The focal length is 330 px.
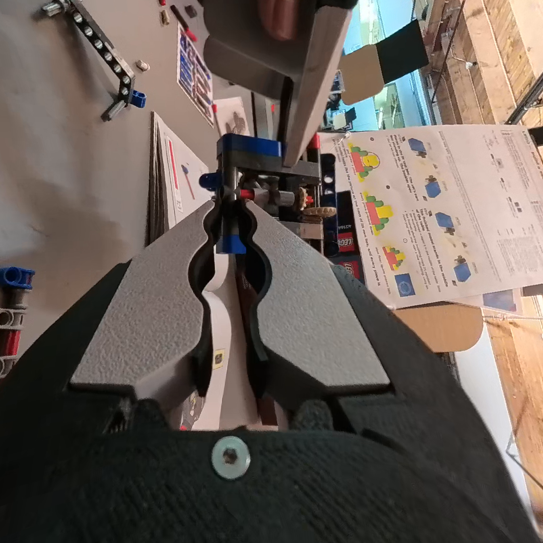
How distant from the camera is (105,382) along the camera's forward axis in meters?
0.06

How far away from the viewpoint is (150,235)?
22.3cm

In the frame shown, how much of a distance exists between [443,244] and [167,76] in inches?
17.76

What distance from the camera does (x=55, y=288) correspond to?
145 millimetres

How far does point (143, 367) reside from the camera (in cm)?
6.7

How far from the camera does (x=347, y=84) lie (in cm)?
192.1

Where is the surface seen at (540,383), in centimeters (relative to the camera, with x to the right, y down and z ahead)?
(385.3, 154.4, 561.9)

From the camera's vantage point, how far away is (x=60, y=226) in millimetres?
149

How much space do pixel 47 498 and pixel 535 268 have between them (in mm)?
679

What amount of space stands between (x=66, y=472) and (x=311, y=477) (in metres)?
0.04

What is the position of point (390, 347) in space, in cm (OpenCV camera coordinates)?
(2.5, 1.5, 7.8)

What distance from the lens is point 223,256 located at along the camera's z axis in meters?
0.31

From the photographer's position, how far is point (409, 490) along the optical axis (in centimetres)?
5.4

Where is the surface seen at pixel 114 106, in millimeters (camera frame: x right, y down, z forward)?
(-102, -108, 187)

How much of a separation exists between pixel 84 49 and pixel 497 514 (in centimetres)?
24.9

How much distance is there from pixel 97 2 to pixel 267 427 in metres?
0.46

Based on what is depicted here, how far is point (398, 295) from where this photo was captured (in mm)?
492

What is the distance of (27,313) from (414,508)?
0.486 ft
